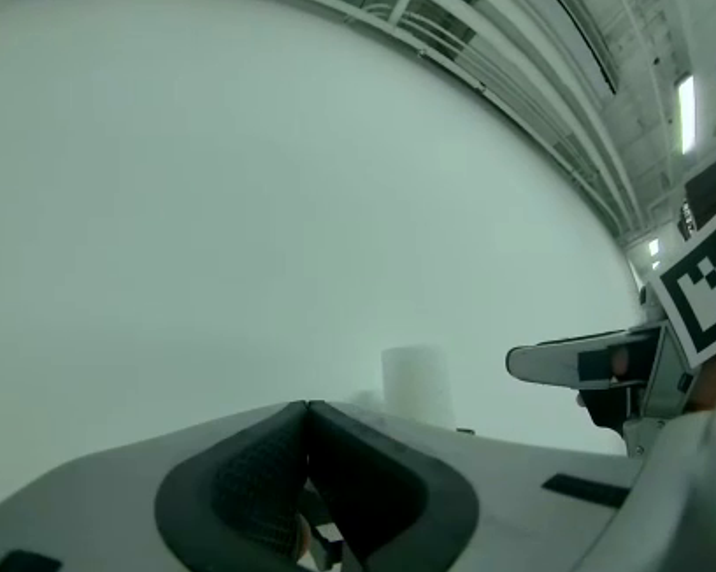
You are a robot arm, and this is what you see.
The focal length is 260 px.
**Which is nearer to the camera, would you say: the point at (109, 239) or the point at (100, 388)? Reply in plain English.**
The point at (100, 388).

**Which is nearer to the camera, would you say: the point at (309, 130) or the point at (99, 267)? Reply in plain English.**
The point at (99, 267).

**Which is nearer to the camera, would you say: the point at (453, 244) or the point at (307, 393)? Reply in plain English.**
The point at (307, 393).

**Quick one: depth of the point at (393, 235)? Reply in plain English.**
The camera is 0.440m from the point at (393, 235).

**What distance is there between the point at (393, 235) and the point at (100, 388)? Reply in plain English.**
0.438m

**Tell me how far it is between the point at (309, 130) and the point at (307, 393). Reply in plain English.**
Roughly 0.441m in a straight line.

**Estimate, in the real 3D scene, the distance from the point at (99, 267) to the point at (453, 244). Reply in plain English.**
That's roughly 0.573m.

